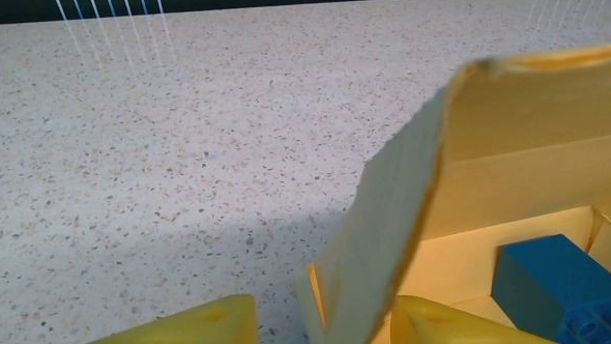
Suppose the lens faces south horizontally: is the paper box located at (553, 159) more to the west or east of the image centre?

west

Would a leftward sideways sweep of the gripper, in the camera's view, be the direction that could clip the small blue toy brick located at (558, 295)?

no

